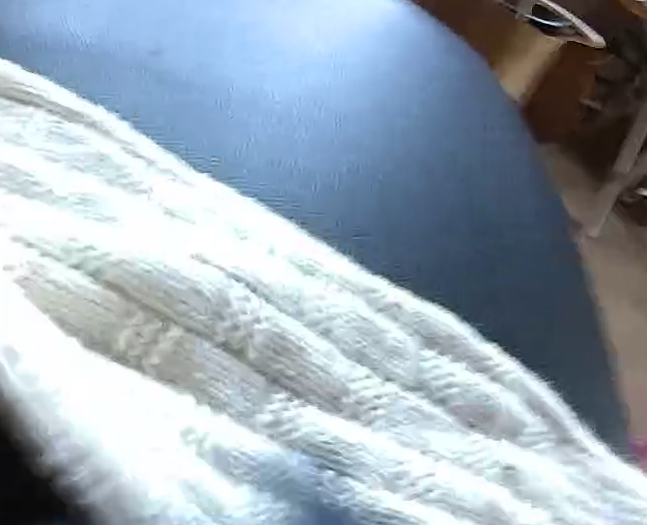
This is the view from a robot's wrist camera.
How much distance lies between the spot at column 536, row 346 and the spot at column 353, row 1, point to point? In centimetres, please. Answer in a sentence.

The vector from the spot at column 536, row 346 to the spot at column 353, row 1 has a length of 20.4 cm.

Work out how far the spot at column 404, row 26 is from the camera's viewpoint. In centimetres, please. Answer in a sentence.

From the viewpoint of this photo, the spot at column 404, row 26 is 32.0 cm away.

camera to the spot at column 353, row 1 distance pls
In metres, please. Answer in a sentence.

From the viewpoint of this photo, the spot at column 353, row 1 is 0.309 m away.

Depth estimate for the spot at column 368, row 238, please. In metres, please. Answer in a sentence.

From the viewpoint of this photo, the spot at column 368, row 238 is 0.197 m away.

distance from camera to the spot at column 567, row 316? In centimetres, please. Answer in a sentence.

The estimated depth of the spot at column 567, row 316 from the camera is 23.0 cm.

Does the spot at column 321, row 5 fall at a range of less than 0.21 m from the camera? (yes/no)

No

